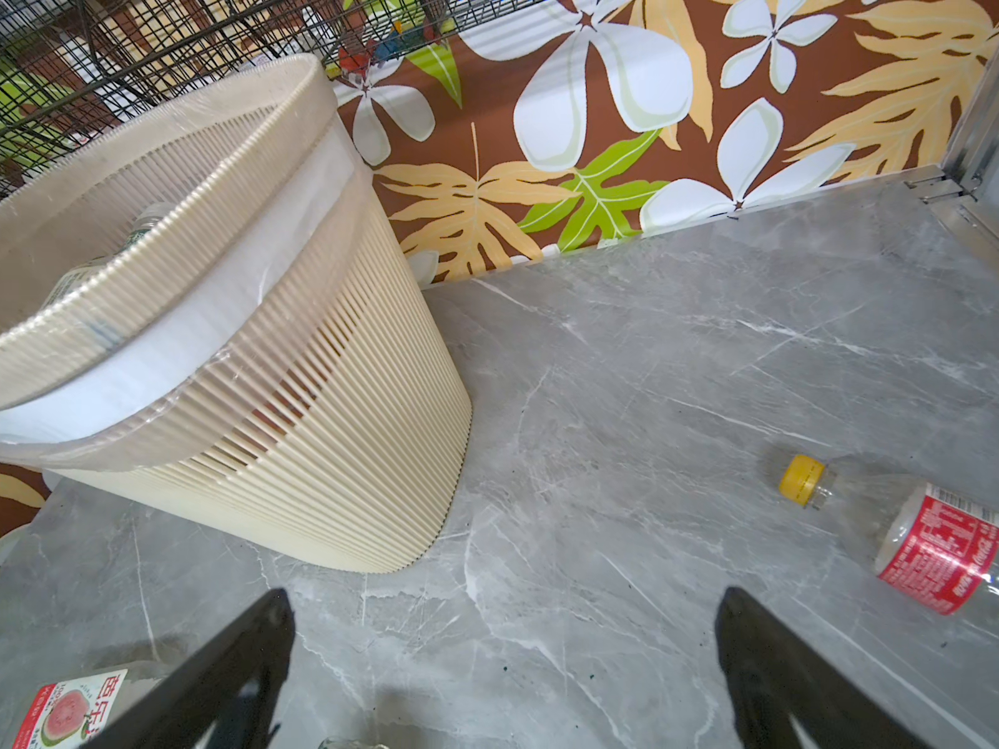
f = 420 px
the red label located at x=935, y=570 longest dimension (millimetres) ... 52
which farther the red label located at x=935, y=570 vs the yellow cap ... yellow cap
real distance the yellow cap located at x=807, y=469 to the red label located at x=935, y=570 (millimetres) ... 73
